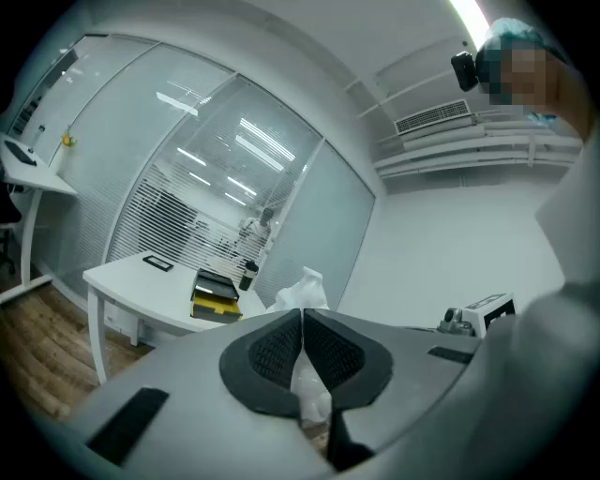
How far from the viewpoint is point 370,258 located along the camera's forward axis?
1.593 metres

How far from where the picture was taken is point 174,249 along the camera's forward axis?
29.80 inches

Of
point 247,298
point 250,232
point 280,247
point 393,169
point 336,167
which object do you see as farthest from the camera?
point 393,169

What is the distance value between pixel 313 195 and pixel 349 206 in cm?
51.6

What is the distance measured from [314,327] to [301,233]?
1.175 m

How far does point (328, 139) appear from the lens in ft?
4.396

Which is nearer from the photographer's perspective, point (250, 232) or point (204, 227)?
point (204, 227)

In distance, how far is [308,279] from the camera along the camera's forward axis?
12.1 cm

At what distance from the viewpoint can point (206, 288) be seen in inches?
21.26

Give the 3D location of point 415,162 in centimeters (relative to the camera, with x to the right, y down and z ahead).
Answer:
(144.6, -97.4, 136.2)

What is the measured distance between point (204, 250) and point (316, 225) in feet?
3.158

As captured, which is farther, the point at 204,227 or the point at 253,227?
the point at 253,227

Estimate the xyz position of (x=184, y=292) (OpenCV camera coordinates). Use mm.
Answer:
(-517, 237, 499)

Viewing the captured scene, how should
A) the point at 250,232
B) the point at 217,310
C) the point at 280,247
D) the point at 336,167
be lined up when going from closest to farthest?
the point at 217,310 → the point at 250,232 → the point at 280,247 → the point at 336,167

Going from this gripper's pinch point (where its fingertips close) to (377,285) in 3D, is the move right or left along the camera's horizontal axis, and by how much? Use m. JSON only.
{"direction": "right", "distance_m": 0.818}

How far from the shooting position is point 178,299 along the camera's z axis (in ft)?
1.411

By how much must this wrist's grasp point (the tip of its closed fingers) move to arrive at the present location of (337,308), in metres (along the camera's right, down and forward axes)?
(0.424, 0.783, 1.466)

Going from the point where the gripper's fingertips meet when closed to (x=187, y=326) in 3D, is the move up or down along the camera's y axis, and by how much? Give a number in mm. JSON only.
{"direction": "down", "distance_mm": 224}

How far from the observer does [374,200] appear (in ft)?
6.074

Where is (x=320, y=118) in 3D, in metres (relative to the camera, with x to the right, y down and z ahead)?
(0.214, -1.368, 1.300)

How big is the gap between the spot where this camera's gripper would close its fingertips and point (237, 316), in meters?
0.504

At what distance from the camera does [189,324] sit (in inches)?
13.71

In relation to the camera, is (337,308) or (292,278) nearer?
(292,278)

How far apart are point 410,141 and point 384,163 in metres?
0.462

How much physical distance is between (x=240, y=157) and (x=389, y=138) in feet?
6.879

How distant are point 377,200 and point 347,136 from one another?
3.161 feet

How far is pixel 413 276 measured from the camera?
45.55 inches
